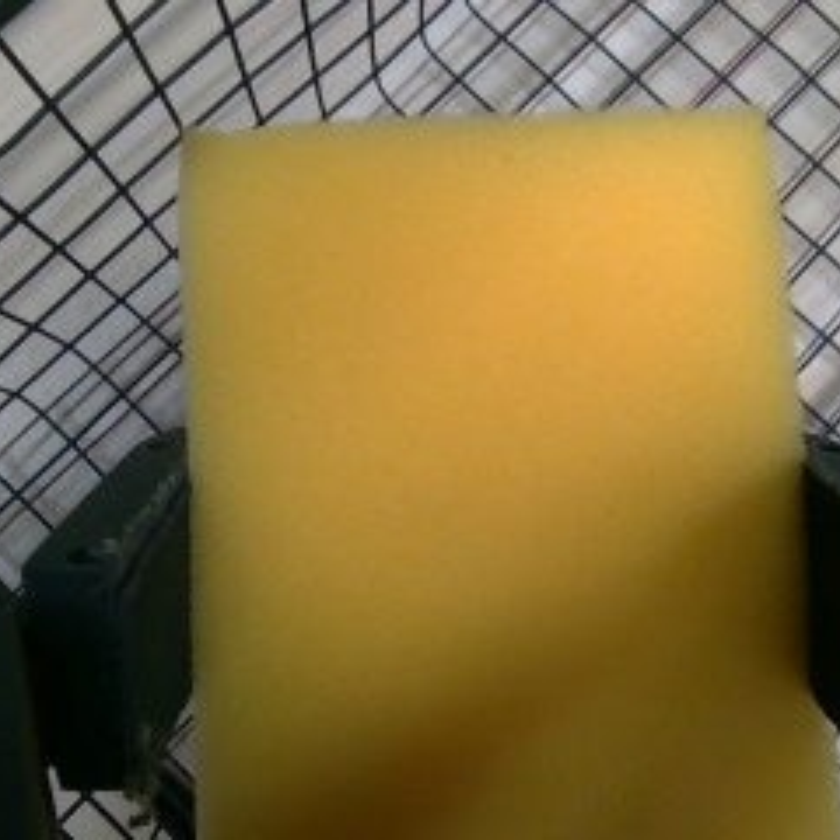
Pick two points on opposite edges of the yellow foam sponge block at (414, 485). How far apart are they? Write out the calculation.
Physical span: about 6.4 cm
Opposite edges: (198, 493), (797, 473)
Span in pixels = sqrt((797 - 198)^2 + (493 - 473)^2) = 599 px
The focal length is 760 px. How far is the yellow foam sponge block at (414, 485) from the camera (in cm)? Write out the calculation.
Distance from the camera = focal length * physical span / span in pixels = 760 * 6.4 / 599 = 8.1 cm
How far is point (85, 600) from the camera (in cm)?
6.3
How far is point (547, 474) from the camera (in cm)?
8.0
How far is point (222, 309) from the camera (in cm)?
8.0
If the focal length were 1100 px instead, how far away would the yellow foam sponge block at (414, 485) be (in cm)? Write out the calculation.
Distance from the camera = focal length * physical span / span in pixels = 1100 * 6.4 / 599 = 11.8 cm
